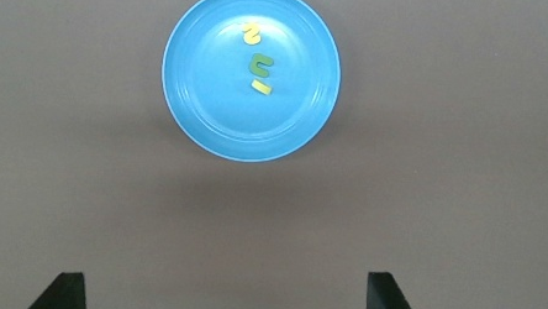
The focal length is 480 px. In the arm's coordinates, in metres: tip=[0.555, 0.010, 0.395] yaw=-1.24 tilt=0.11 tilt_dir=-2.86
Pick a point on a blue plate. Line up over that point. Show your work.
Blue plate: pixel (249, 72)
Going straight down, the gripper lands at: (250, 89)
Error right in the picture ≈ -0.001 m
Error up in the picture ≈ 0.019 m
Picture right, in the arm's axes = (cos(yaw), sin(yaw)) = (cos(-1.24), sin(-1.24)) = (0.325, -0.946)
Picture up, in the arm's axes = (-sin(yaw), cos(yaw)) = (0.946, 0.325)
Move = error right × picture right + error up × picture up = -0.001 × (0.325, -0.946) + 0.019 × (0.946, 0.325) = (0.018, 0.007) m
Target = tip + move = (0.555, 0.010) + (0.018, 0.007) = (0.573, 0.017) m
Length of the move = √(0.018² + 0.007²) = 0.019 m
Lined up already (within 0.02 m)? 0.019 < 0.02, so yes
